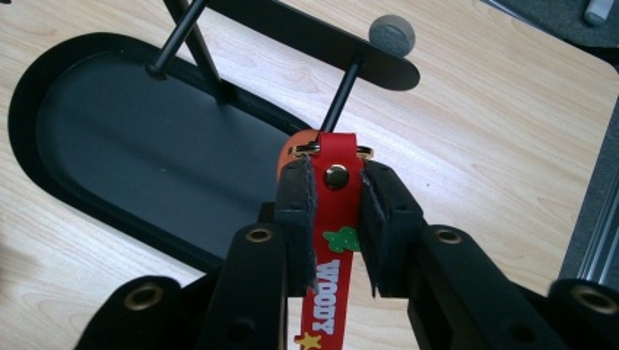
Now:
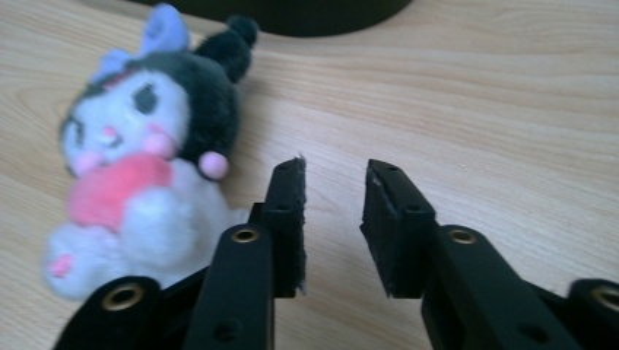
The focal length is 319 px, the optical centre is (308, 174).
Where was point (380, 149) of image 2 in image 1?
out of view
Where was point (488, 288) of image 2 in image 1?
on the gripper
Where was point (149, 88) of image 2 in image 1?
out of view
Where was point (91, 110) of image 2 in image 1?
out of view
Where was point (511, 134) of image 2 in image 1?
out of view
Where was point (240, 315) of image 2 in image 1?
on the gripper
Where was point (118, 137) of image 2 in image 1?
out of view
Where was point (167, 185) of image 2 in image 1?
out of view
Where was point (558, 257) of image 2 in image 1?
out of view
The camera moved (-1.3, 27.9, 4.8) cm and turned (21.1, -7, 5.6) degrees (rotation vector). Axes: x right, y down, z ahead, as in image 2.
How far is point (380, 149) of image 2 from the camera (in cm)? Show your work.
Same point in image 1: out of view, so can't triangulate
Depth by eye ≈ 15.2 cm
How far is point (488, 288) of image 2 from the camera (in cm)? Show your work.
Same point in image 1: it moves with the camera, so can't triangulate
Depth by eye ≈ 5.6 cm
